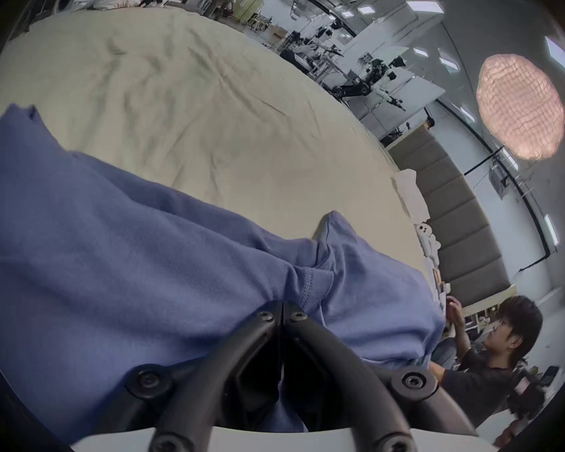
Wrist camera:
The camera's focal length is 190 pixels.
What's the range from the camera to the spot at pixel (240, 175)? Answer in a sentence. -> The depth is 15.0 centimeters.
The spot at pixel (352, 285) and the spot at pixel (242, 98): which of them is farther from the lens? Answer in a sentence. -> The spot at pixel (242, 98), it's more distant.
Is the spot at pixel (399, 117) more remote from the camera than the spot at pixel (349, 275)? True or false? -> True
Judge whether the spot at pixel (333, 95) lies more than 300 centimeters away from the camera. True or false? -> False
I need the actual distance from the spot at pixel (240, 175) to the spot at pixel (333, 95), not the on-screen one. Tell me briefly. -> Around 274.7 centimeters.
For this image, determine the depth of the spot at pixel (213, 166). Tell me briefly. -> Close to 13.4 centimeters.
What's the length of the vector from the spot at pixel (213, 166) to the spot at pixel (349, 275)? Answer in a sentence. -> The distance is about 14.2 centimeters.
